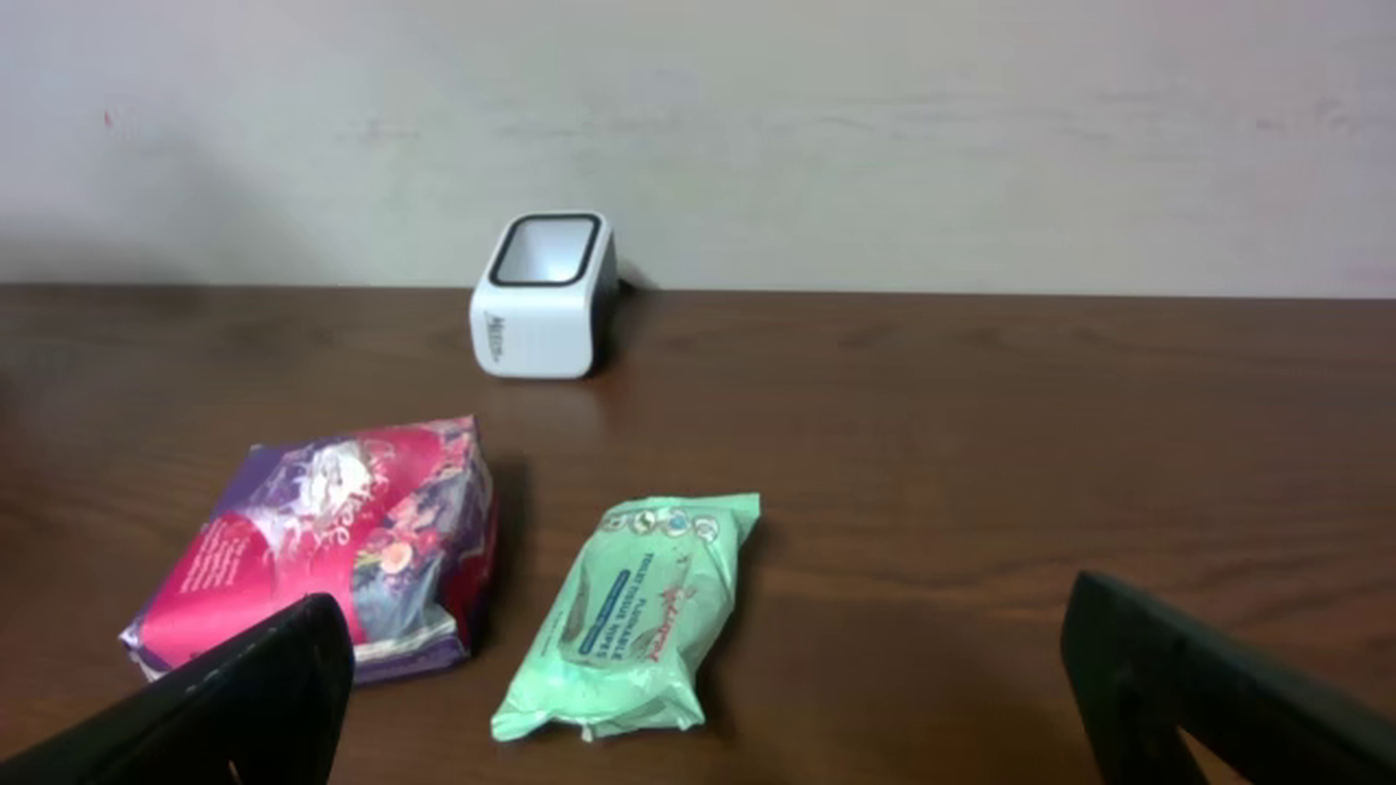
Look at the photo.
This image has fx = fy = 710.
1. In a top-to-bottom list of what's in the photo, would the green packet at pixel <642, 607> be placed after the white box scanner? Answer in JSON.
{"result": "yes"}
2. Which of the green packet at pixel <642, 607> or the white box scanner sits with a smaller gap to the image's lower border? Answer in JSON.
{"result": "the green packet"}
